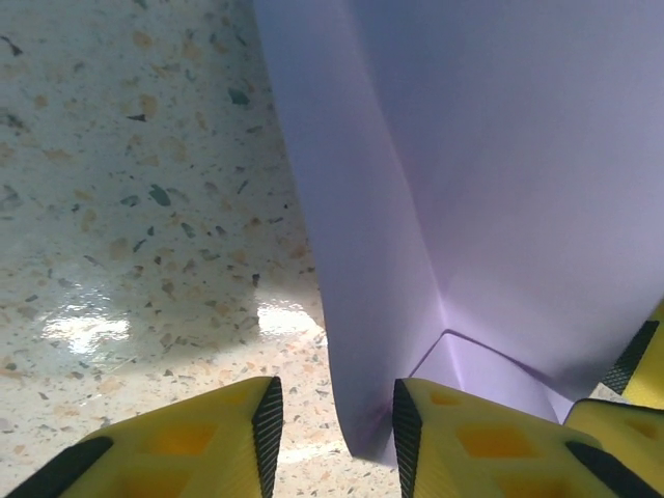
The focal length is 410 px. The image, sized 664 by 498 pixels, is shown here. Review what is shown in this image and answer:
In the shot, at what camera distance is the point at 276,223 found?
0.10 m

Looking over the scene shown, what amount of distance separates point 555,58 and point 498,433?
0.303 feet

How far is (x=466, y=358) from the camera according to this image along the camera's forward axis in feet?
0.44

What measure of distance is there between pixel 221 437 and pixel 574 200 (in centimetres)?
11.9

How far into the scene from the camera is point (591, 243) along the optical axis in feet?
0.44

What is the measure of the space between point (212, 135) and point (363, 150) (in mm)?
35

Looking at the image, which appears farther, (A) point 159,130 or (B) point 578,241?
(B) point 578,241

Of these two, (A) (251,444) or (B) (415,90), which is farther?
(B) (415,90)

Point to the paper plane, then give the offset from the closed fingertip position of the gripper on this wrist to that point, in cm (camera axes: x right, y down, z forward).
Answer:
[466,187], offset (3.5, -5.1, 1.7)

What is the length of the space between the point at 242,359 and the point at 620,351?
12.6 cm

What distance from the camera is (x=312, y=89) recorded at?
0.289 ft

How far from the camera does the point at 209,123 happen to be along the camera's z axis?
83 mm

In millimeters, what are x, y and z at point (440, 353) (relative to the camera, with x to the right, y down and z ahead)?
(35, 34, 129)

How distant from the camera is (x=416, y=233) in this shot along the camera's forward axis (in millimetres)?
112

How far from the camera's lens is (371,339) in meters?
0.12

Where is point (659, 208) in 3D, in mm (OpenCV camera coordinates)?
(112, -14, 136)

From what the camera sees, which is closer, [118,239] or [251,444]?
[251,444]

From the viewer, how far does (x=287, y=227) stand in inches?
3.83
